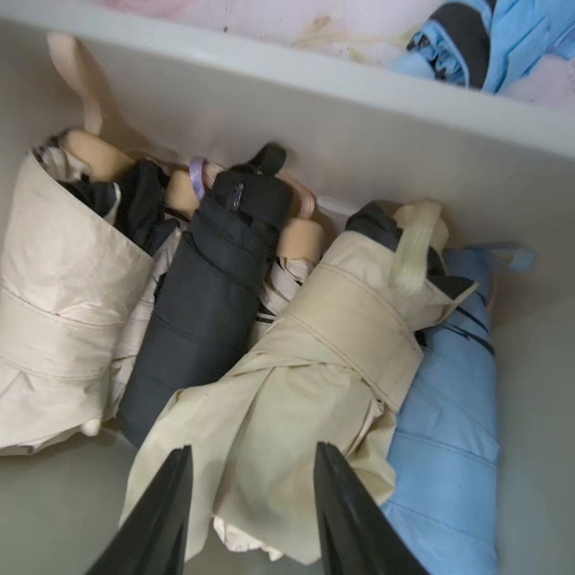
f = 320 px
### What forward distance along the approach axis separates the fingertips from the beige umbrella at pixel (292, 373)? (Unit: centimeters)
3.6 centimeters

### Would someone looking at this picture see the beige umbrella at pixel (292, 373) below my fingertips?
no

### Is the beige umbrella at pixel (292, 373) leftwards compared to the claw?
no

